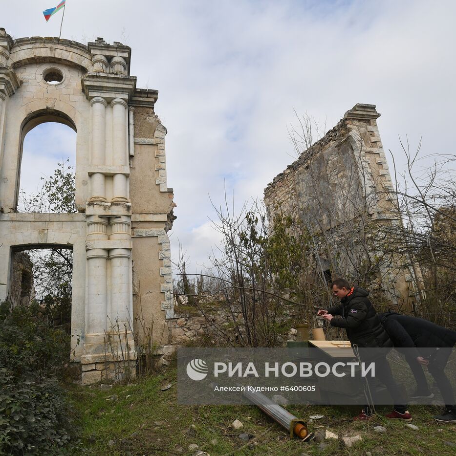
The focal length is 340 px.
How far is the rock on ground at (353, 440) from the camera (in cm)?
352.5
